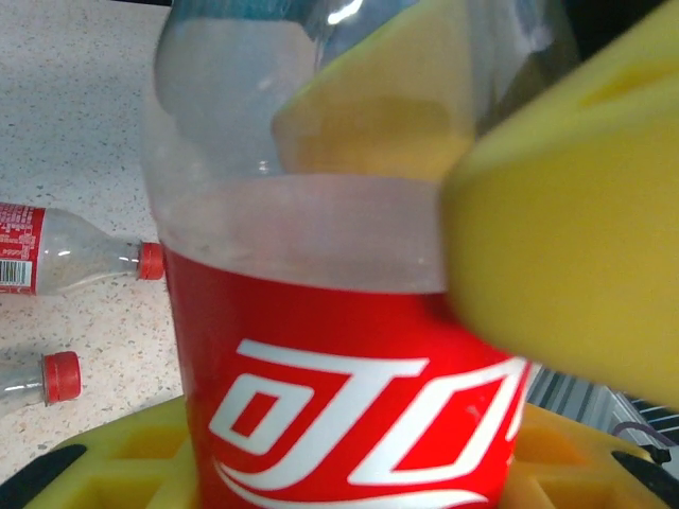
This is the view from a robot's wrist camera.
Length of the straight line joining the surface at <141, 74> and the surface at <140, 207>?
190 millimetres
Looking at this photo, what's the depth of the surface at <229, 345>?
48 millimetres
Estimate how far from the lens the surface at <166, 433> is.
67 millimetres
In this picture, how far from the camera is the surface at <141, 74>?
470 millimetres
